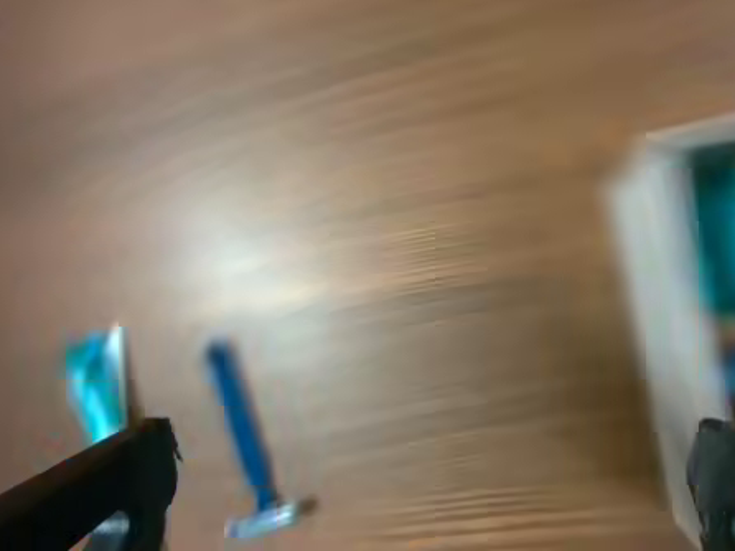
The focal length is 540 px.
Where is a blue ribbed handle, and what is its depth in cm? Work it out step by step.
Location: (224, 367)
Edge pixels: (215, 342), (270, 505)
Apparent size = √((270 − 215)² + (505 − 342)²) = 172 px
Actual size ≈ 10.4 cm
Depth = focal length × actual size / apparent size = 540 × 10.4 / 172 = 32.7 cm
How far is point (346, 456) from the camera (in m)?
0.32
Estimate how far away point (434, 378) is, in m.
0.32
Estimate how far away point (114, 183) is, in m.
0.36
